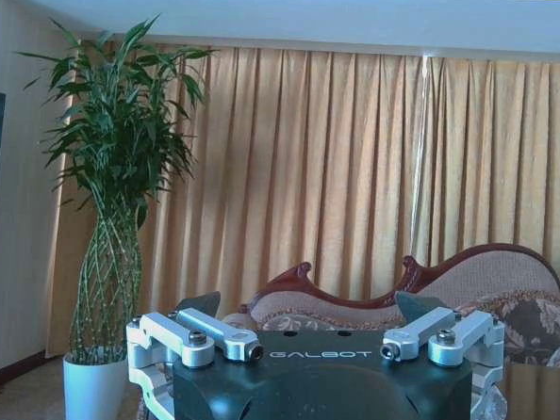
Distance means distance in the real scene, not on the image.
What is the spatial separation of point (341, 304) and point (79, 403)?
54.72 inches

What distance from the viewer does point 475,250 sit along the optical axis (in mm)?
1983

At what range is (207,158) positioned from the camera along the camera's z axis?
2.668 m

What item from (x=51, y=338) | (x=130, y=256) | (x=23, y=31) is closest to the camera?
(x=130, y=256)

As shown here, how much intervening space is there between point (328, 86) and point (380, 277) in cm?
138.6

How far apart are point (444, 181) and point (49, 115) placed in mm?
2743

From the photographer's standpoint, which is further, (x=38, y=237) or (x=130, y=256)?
(x=38, y=237)

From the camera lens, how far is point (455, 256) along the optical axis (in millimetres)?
1994

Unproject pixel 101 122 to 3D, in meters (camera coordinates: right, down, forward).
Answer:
(-0.890, -0.435, 1.870)

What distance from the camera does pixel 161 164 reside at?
210.2 centimetres

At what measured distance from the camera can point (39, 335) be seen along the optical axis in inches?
102.22

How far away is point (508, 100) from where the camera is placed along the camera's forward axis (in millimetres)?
2550

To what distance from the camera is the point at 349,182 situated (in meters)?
2.575

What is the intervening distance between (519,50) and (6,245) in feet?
11.233

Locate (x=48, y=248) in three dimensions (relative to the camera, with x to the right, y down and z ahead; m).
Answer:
(-1.622, 0.268, 2.626)

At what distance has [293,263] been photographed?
2.508 meters

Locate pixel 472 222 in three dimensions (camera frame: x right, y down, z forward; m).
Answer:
(1.336, 0.088, 2.523)

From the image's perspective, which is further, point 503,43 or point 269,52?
point 269,52

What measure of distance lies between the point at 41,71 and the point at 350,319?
97.24 inches

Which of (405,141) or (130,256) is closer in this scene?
(130,256)

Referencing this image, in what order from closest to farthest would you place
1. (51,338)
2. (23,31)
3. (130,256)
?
(130,256) < (23,31) < (51,338)

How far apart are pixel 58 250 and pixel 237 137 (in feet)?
4.905

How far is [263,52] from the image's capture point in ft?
8.795
